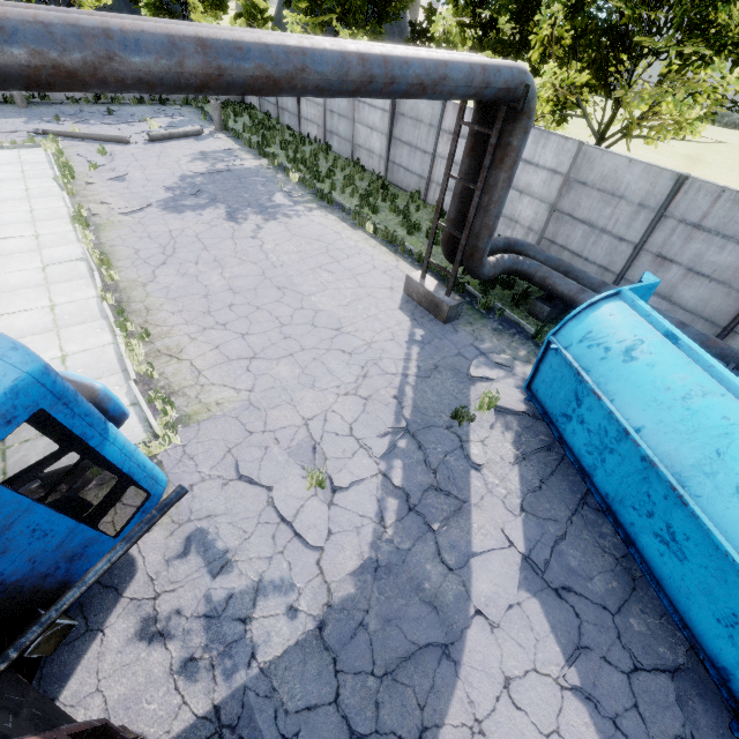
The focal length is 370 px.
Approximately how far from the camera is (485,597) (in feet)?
16.9

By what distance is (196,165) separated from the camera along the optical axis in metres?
16.6

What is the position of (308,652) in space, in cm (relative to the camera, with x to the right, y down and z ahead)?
(-74, 345, 450)

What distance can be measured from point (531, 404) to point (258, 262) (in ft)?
27.9

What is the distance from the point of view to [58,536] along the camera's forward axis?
12.4 feet

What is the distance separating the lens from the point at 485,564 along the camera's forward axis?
547cm

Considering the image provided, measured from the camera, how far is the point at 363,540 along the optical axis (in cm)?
555

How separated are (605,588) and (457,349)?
5404 millimetres

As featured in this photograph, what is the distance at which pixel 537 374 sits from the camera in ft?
23.2

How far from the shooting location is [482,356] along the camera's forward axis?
905 centimetres

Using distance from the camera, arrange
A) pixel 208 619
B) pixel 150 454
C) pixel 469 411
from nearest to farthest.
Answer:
pixel 208 619 < pixel 150 454 < pixel 469 411

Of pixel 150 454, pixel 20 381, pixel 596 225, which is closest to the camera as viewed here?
pixel 20 381

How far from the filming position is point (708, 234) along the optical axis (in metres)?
9.14

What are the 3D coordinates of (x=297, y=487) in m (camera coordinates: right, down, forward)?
(-1.18, 1.93, 6.03)

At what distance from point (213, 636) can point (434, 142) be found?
16.8 m

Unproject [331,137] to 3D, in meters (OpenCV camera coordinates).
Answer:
(-2.06, -12.73, 20.31)

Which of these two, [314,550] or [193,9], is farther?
[193,9]

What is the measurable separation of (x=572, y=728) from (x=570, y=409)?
4.13m

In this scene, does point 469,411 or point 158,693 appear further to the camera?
point 469,411

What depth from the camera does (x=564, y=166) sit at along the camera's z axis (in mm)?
11375

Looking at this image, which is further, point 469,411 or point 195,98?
point 195,98

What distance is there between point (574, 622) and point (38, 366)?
22.6ft

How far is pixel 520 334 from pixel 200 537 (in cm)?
861
